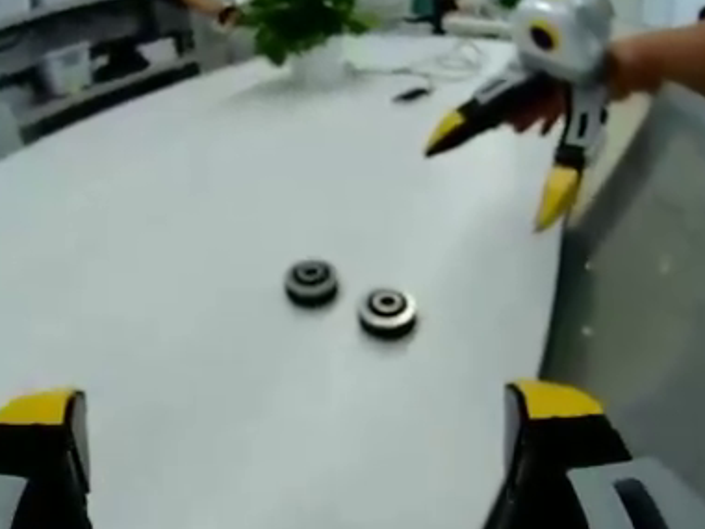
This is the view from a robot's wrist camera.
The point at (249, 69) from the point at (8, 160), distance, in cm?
My estimate is 89.5 centimetres.
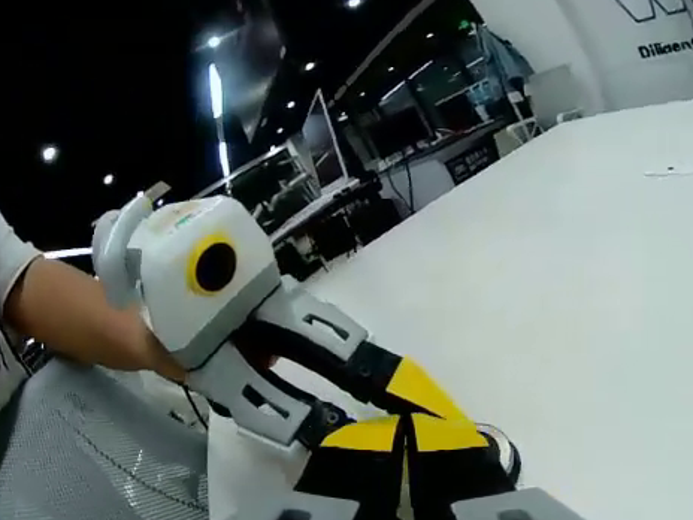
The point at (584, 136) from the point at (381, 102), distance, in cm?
My estimate is 412.4 centimetres.
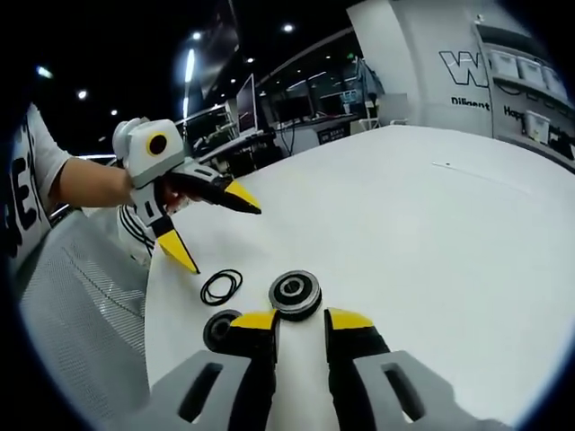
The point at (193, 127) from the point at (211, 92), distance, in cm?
My estimate is 359.5 centimetres.
